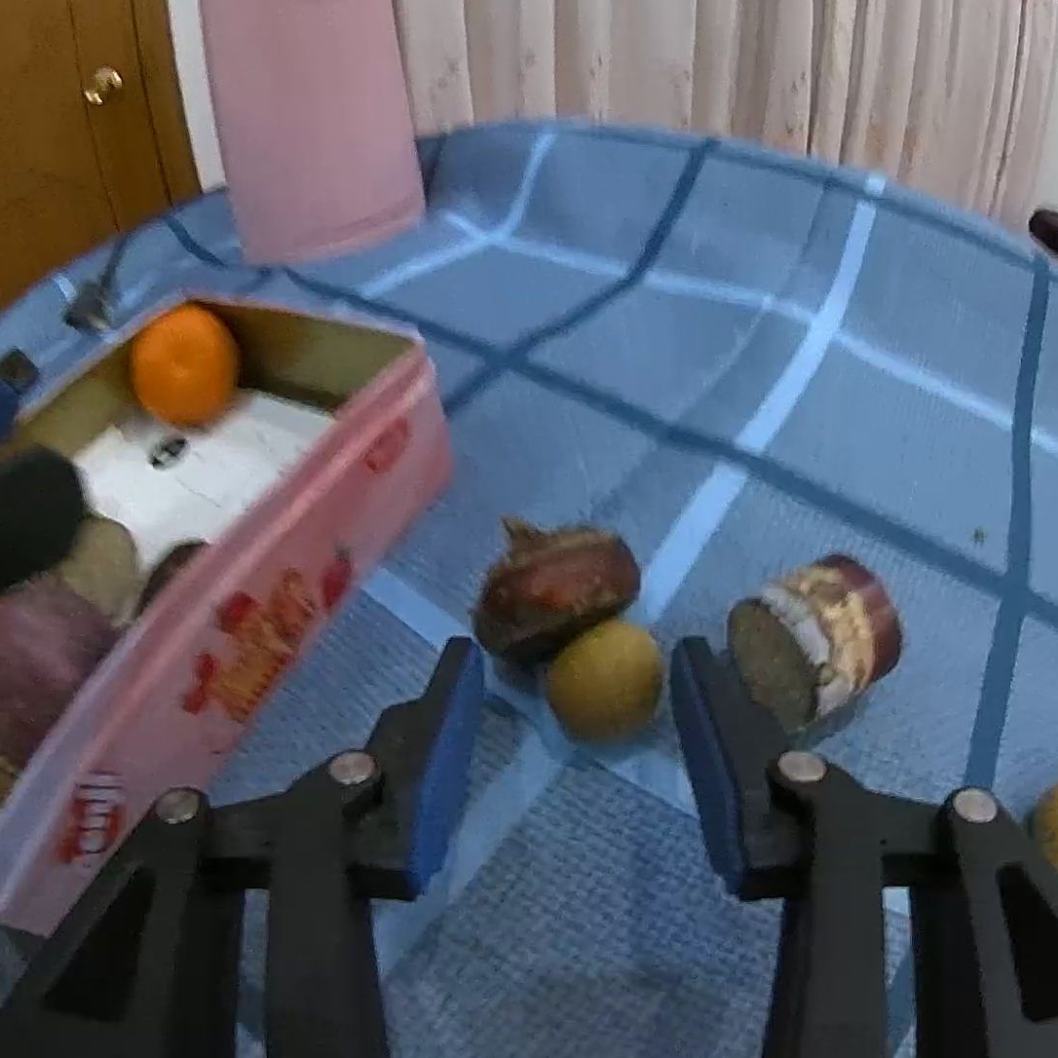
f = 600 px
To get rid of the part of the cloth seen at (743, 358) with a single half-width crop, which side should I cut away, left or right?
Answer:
right
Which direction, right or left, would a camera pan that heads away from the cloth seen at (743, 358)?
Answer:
left
